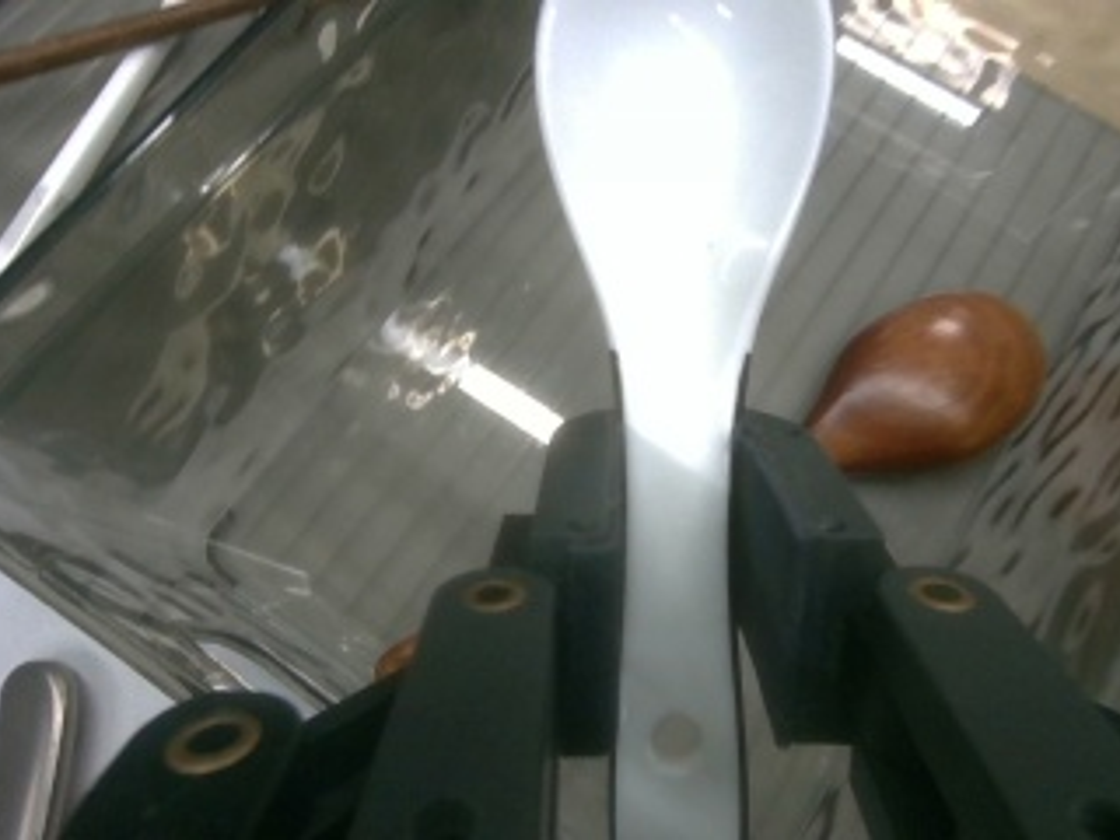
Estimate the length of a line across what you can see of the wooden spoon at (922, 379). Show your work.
Physical size ≈ 3.8 cm
Edge pixels: (883, 320), (972, 454)
Size in the image = √((972 - 883)² + (454 - 320)²) = 161 px
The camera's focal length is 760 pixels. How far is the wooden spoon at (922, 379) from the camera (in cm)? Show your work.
Depth = focal length × physical size / size in the image = 760 × 3.8 / 161 = 17.9 cm
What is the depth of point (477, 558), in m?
0.18
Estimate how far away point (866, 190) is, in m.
0.21
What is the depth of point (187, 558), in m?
0.18
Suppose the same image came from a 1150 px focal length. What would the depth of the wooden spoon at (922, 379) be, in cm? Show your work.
Depth = focal length × physical size / size in the image = 1150 × 3.8 / 161 = 27.1 cm
